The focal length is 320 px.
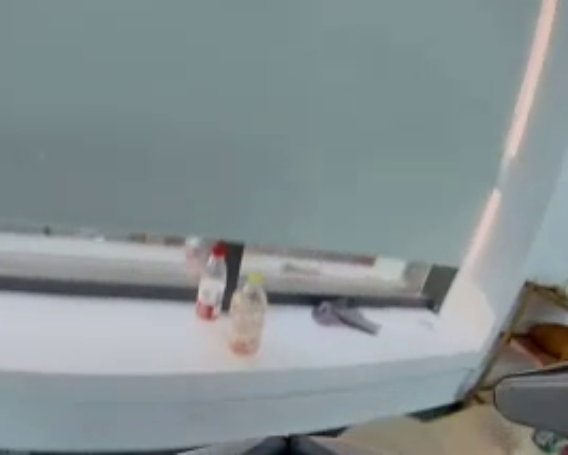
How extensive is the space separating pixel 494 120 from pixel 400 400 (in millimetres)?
1133

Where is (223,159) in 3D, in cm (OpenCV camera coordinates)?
(-15.6, -17.9, 83.3)

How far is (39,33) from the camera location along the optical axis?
584 millimetres

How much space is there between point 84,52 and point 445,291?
1.558m

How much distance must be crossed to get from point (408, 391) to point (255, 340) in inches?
27.09

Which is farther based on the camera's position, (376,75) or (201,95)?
(376,75)

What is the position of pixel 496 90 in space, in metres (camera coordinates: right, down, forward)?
(0.780, -0.534, 1.056)

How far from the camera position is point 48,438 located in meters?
0.608

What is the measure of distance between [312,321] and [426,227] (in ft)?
1.800

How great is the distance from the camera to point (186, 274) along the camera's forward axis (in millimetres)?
1062

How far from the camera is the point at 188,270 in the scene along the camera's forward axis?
1.087m

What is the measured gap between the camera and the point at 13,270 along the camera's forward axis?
82.3 centimetres

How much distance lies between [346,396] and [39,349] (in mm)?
896

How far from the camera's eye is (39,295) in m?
0.829

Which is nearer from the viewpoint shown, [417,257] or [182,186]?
[182,186]

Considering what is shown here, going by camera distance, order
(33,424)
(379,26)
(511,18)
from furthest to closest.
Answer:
(511,18)
(379,26)
(33,424)

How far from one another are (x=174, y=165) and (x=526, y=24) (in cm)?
138.1

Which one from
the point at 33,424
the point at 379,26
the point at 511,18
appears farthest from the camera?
the point at 511,18

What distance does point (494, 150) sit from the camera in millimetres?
1147

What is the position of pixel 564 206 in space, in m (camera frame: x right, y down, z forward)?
(1.104, -0.123, 1.045)

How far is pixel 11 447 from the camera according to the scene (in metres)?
0.573

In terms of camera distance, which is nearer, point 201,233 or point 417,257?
point 201,233

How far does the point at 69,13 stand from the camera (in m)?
0.596
